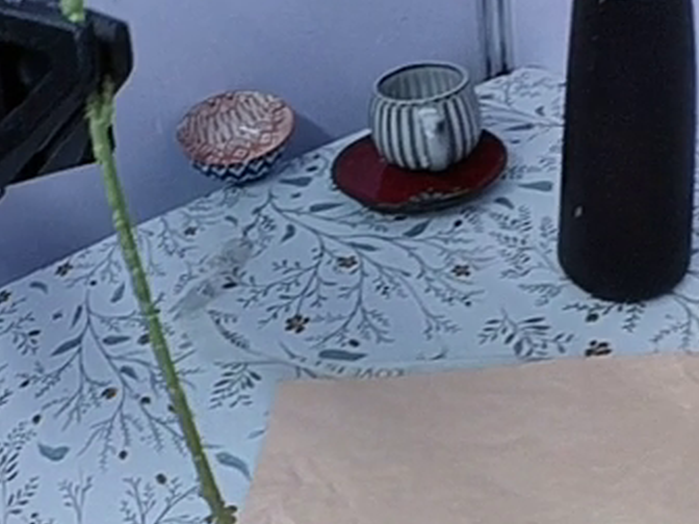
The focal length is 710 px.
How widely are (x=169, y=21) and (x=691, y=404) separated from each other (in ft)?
1.845

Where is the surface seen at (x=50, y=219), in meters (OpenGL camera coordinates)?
(-0.303, 0.040, -0.676)

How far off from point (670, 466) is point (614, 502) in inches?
1.48

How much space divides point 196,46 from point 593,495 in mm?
551

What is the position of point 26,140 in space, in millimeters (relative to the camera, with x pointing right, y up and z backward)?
(-96, 35, -193)

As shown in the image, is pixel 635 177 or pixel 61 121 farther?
pixel 635 177

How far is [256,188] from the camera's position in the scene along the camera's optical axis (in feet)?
2.220

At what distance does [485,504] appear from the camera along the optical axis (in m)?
0.350

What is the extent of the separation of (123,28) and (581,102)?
0.301 meters

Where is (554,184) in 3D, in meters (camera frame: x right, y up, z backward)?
(0.178, 0.068, -0.598)

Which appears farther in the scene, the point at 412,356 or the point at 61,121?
the point at 412,356

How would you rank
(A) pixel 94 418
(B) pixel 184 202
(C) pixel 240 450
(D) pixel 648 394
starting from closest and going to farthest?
(D) pixel 648 394 < (C) pixel 240 450 < (A) pixel 94 418 < (B) pixel 184 202

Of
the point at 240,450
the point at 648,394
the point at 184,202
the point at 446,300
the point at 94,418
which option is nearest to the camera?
the point at 648,394

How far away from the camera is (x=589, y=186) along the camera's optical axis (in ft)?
1.386

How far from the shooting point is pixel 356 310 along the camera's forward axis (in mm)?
501

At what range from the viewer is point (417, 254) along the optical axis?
21.44 inches

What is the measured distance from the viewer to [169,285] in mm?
564

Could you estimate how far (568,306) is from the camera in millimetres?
466

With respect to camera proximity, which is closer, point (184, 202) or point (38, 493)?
point (38, 493)

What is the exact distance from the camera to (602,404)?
1.245ft

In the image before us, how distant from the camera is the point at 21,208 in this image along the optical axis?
25.81 inches

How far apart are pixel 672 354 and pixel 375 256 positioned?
0.802ft

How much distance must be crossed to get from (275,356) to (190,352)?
0.216ft
